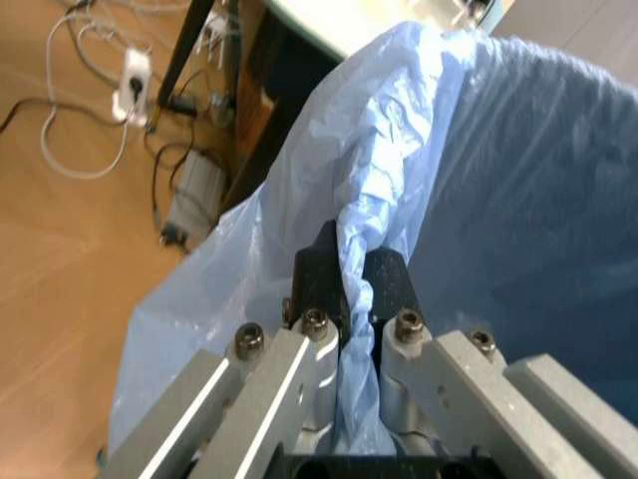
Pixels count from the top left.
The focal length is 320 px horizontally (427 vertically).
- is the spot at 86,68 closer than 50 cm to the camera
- No.
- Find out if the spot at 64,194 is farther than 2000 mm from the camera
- No.
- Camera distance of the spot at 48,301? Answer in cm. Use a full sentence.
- The spot at 48,301 has a depth from the camera of 70.2 cm.
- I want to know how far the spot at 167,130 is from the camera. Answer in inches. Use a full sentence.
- From where the picture was taken, the spot at 167,130 is about 43.7 in away.
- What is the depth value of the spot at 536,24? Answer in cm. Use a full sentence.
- Seen from the camera, the spot at 536,24 lies at a depth of 178.6 cm.
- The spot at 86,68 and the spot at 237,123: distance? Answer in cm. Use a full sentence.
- The direct distance between the spot at 86,68 and the spot at 237,123 works out to 48.9 cm.
